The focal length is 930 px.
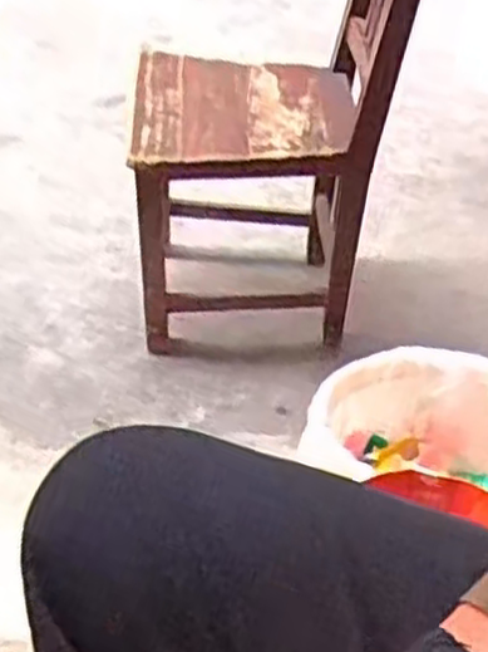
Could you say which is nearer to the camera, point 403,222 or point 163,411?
point 163,411

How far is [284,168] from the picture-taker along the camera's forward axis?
1.140 metres

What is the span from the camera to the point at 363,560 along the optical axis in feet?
1.346

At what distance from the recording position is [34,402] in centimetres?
119.9

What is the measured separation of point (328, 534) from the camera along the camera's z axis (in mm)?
419

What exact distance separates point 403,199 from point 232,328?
0.469m

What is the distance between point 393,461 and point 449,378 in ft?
0.345

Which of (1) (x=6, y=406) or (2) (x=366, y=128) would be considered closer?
(2) (x=366, y=128)

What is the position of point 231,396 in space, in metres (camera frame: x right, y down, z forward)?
(-0.016, 0.091, 1.197)

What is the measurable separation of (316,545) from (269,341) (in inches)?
34.69

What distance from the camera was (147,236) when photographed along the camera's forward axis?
1.190 metres

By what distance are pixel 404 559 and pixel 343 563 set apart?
0.098ft

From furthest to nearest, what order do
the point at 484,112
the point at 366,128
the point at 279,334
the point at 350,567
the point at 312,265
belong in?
1. the point at 484,112
2. the point at 312,265
3. the point at 279,334
4. the point at 366,128
5. the point at 350,567

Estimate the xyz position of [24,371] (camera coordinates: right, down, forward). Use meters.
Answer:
(-0.286, 0.061, 1.243)

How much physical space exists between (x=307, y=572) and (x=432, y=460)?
0.556 meters

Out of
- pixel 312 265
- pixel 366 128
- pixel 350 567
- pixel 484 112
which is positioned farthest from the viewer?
pixel 484 112

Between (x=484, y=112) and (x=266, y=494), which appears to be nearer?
(x=266, y=494)

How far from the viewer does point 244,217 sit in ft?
4.675

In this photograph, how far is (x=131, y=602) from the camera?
43.1 cm

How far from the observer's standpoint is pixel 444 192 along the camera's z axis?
61.69 inches

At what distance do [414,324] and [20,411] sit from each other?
22.35 inches

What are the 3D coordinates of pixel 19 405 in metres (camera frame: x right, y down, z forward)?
(-0.282, 0.101, 1.192)

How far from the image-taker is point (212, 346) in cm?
129.0
